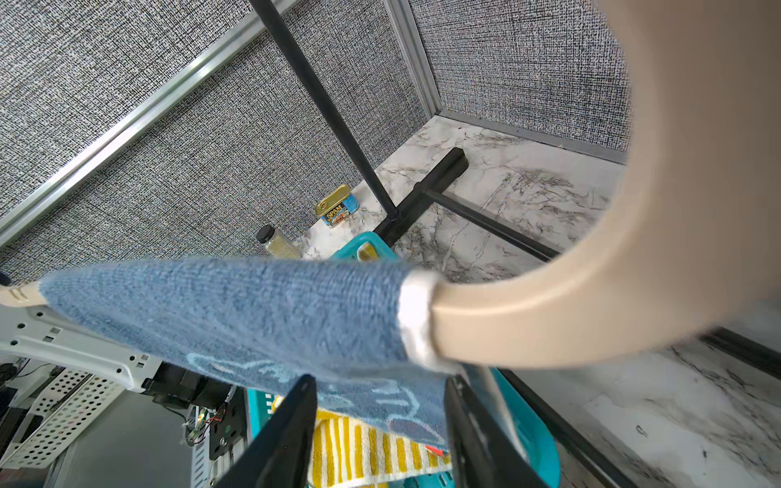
The approach-axis offset between the TCP and the blue towel at (218, 312) is 1.6 centimetres.
The approach-axis offset between the TCP and the yellow-striped towel at (359, 456) is 10.3 centimetres.
The sideways correction needed to align the end effector with the blue towel at (218, 312) is 6.1 centimetres left.
The TCP must translate sideways to align with the yellow-striped towel at (359, 456), by 2.4 centimetres left.
To be aimed dead at the yellow-striped towel at (359, 456), I should move in my camera view down.
